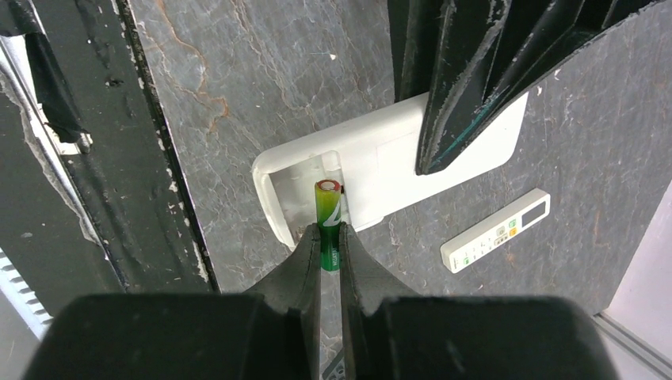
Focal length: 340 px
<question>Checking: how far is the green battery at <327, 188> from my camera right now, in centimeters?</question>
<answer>Approximately 13.2 cm.</answer>
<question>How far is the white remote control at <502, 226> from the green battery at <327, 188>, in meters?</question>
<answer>Approximately 0.336 m.</answer>
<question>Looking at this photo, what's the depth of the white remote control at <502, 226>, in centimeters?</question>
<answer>Approximately 39.9 cm.</answer>
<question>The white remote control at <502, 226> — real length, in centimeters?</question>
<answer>Approximately 15.4 cm.</answer>
